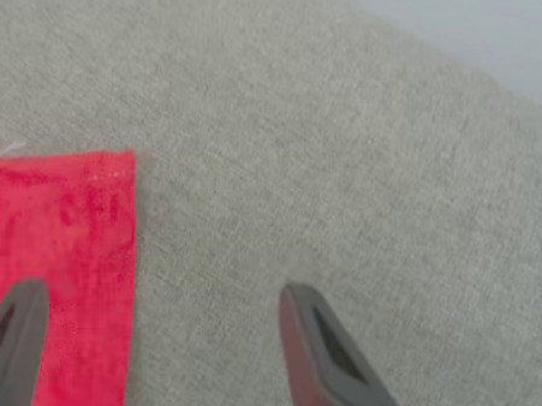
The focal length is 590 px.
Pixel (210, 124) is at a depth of 25.0 cm.
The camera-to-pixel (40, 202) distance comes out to 21.1 cm.
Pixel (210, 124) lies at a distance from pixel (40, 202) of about 7.9 cm.
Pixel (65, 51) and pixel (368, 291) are 16.0 cm apart.
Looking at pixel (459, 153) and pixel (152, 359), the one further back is pixel (459, 153).
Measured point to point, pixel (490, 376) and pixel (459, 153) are 9.7 cm apart.
